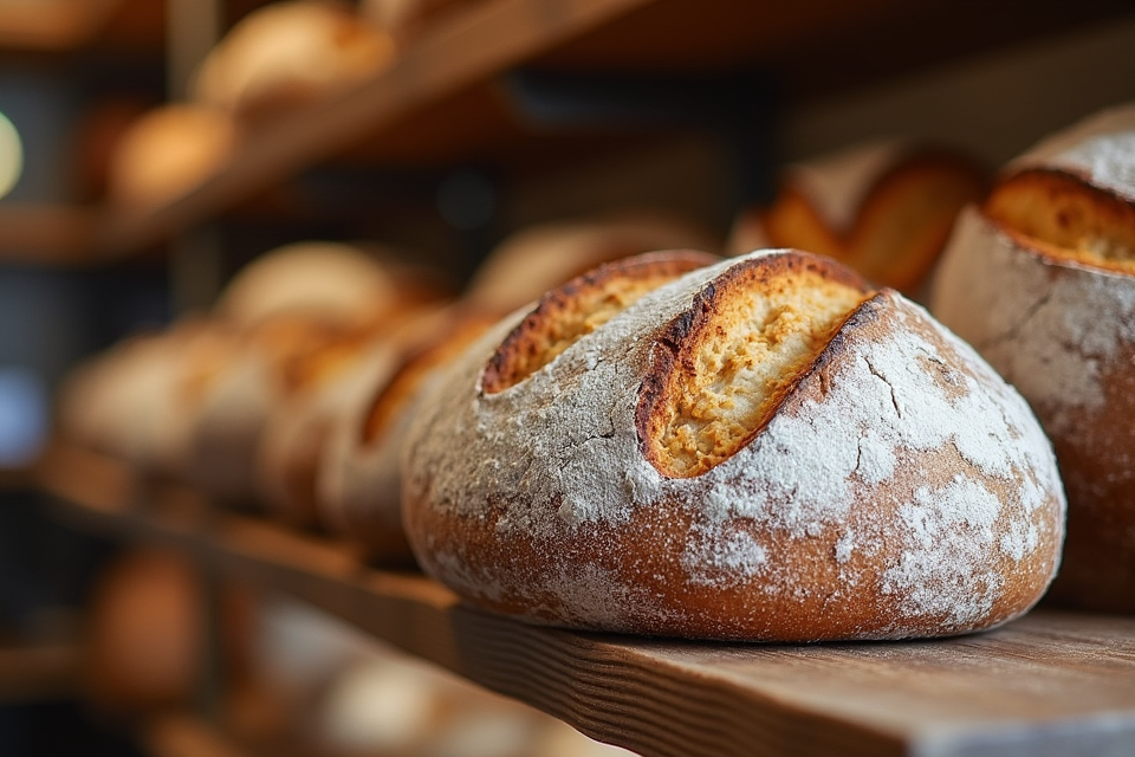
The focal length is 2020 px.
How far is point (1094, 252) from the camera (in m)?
0.748
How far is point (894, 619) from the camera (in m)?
0.662
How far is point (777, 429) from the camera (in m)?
0.656
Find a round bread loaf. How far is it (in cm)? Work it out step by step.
Location: (734, 464)
Opposite edges: (408, 445), (1061, 487)
Span in pixels = sqrt((1061 - 408)^2 + (487 - 445)^2) = 654 px
True span: about 22.0 cm
Depth = focal length * true span / span in pixels = 2020 * 22.0 / 654 = 68.0 cm
